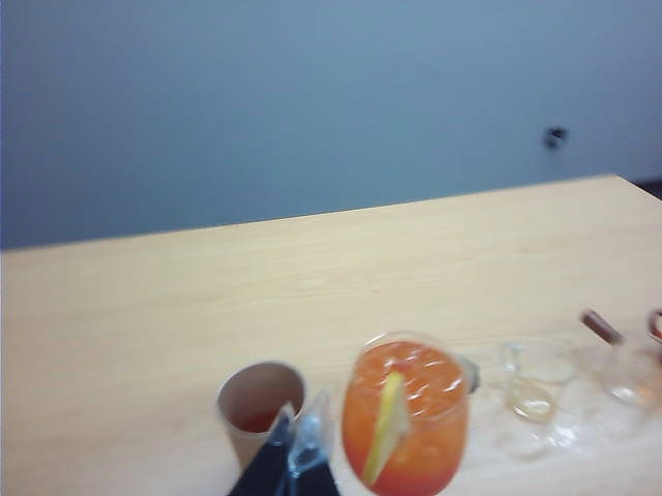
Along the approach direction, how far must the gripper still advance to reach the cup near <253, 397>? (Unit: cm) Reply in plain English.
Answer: Ignoring sideways offset, the cup near <253, 397> is ahead of the fingertips along the approach axis by 23.9 centimetres.
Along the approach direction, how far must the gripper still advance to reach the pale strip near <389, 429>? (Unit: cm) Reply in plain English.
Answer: Ignoring sideways offset, the pale strip near <389, 429> is ahead of the fingertips along the approach axis by 10.2 centimetres.
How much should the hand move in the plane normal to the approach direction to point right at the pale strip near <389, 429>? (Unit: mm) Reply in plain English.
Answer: The alignment correction needed for the pale strip near <389, 429> in the tool frame is 34 millimetres to the right and 118 millimetres down.
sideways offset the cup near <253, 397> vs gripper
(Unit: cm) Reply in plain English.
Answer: The lateral move that lines the hand up with the cup near <253, 397> is 7.0 centimetres to the left.
